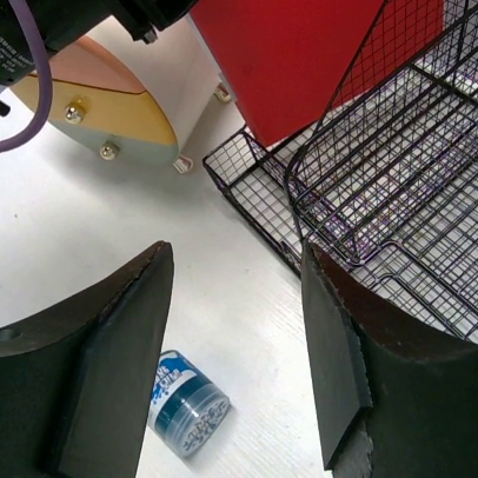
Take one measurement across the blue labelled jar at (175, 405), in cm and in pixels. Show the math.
Physical size ≈ 6.1 cm
Opposite edges: (154, 429), (204, 376)
Size in pixels = sqrt((204 - 154)^2 + (429 - 376)^2) = 73 px
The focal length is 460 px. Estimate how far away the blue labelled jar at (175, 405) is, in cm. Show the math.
Depth = focal length * physical size / size in pixels = 460 * 6.1 / 73 = 38.4 cm
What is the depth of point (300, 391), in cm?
43.9
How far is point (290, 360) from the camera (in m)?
0.46
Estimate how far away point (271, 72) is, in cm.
42.4
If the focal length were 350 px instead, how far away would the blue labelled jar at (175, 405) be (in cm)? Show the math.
Depth = focal length * physical size / size in pixels = 350 * 6.1 / 73 = 29.2 cm
